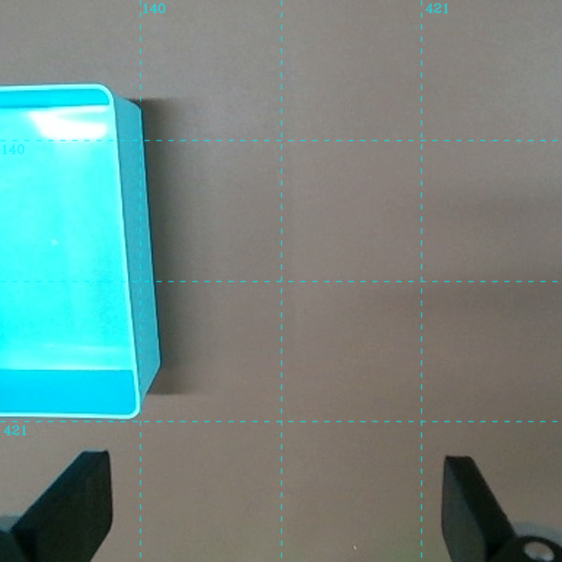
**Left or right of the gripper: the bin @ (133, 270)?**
left

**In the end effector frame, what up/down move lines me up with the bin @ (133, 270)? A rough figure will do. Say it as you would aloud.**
up three centimetres

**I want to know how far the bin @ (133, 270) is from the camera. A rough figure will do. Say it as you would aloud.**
fifty-six centimetres

